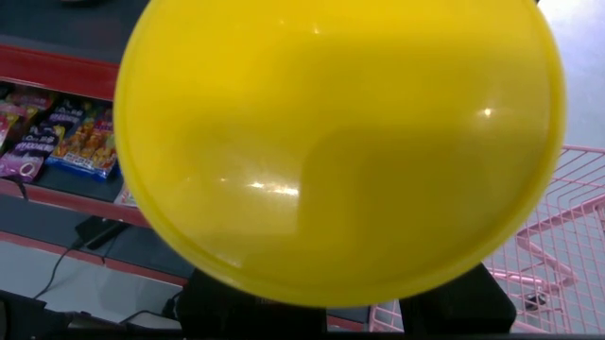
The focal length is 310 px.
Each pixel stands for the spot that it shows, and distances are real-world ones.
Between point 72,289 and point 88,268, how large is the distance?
7.8 cm

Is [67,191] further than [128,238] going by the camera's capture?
No

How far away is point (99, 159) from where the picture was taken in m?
0.72

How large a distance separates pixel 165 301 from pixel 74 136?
0.62 metres

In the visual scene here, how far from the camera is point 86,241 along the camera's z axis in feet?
3.41

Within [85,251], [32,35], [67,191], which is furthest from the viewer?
[85,251]

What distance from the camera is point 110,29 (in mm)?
350

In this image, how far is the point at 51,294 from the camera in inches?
42.09

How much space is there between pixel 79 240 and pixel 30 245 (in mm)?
199

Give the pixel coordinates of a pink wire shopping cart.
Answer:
[558,269]

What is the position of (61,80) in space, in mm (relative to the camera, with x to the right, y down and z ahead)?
(-258, -98, 337)

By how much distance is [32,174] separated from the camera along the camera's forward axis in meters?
0.72

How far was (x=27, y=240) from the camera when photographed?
3.482 feet

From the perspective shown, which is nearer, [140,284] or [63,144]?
[63,144]

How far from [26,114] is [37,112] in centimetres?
2.2

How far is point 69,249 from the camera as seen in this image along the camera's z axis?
1.04 m

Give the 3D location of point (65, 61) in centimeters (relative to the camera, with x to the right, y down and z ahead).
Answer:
(-24.4, -11.4, 32.4)

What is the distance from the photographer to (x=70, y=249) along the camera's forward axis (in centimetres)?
103.5
